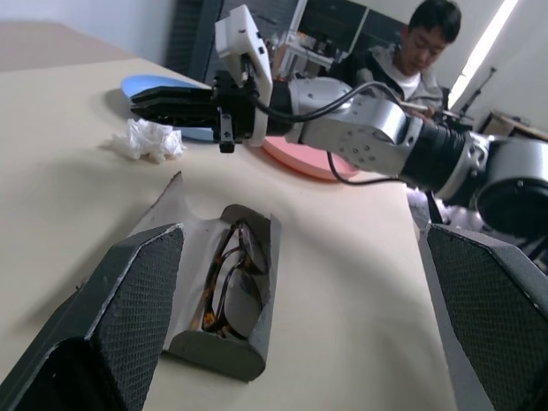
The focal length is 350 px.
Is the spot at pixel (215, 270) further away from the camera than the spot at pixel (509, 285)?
yes

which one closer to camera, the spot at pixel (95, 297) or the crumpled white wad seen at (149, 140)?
the spot at pixel (95, 297)

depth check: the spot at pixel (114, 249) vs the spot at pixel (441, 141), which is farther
the spot at pixel (441, 141)

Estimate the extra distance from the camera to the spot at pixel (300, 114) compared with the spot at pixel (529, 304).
25.3 cm

